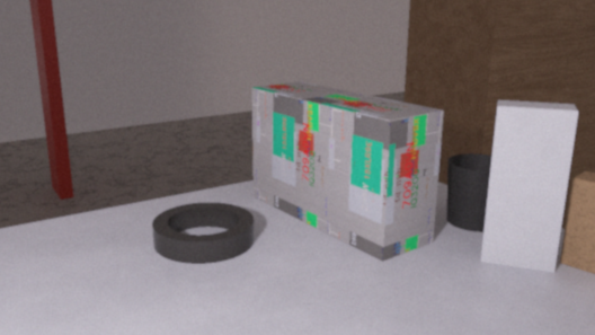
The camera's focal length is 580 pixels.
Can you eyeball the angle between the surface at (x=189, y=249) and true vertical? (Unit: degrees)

0

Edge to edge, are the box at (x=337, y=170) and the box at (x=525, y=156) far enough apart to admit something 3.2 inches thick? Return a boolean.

False

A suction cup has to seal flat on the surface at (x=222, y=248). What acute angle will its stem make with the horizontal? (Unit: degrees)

0

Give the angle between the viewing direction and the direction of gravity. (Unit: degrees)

72

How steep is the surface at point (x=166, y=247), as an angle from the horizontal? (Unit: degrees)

90

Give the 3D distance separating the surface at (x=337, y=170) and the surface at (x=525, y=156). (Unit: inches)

7.1

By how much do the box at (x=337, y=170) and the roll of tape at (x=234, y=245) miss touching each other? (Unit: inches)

2.5

